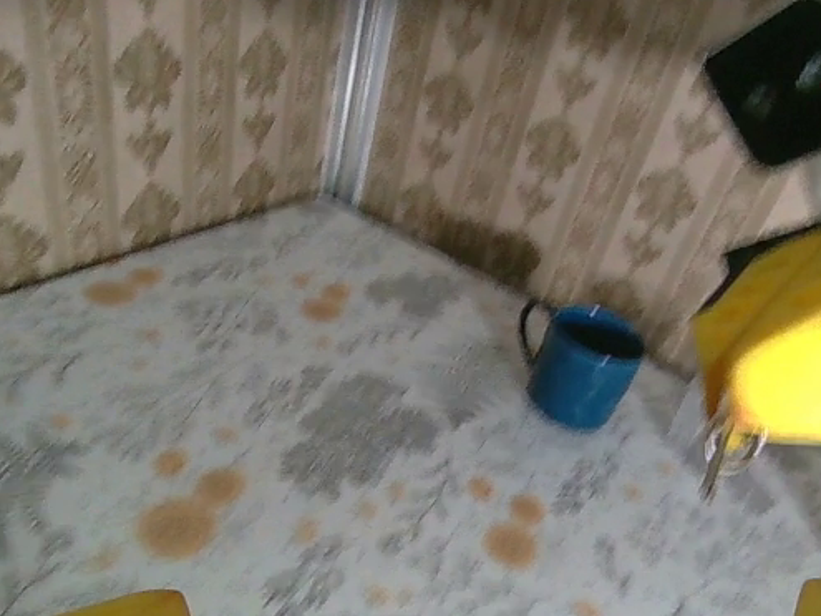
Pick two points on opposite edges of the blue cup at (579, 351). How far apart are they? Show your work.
Actual size ≈ 11.5 cm
Edges: (573, 428), (583, 306)
Apparent size = √((583 - 573)² + (428 - 306)²) = 122 px
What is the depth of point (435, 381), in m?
0.59
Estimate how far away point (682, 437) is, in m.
0.60
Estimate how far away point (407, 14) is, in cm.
74.5
